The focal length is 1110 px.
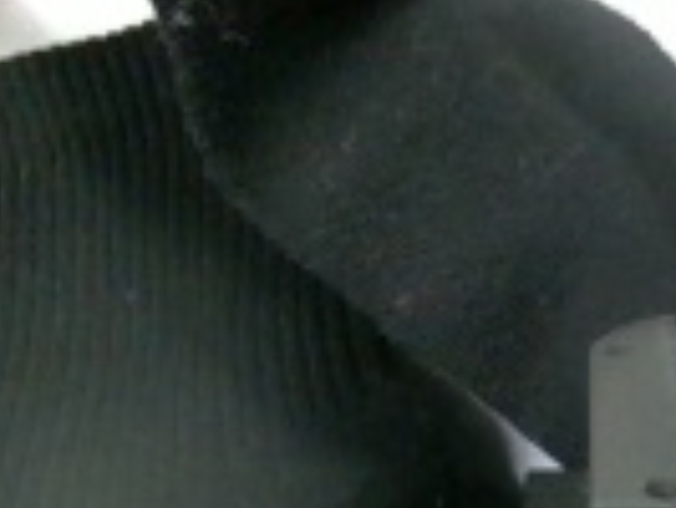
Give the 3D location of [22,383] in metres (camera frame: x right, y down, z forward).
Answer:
(-0.046, 0.020, 0.182)

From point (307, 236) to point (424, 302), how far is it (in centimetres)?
2.4

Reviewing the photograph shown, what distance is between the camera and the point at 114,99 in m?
0.210

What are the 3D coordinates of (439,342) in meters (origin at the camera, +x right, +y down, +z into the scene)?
(0.012, 0.010, 0.130)

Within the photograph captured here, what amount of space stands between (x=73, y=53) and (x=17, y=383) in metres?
0.069

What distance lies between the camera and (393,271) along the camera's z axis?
0.138 meters

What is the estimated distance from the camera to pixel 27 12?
0.257 meters

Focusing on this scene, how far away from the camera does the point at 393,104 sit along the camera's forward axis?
0.151 meters

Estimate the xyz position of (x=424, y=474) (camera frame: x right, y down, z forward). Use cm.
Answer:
(1.2, 3.0, 14.9)

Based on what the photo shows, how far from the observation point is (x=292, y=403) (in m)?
0.163

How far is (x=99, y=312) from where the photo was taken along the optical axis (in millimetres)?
185

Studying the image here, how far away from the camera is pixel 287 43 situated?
6.48 inches

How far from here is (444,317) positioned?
13.0cm

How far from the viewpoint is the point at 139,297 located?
184 mm
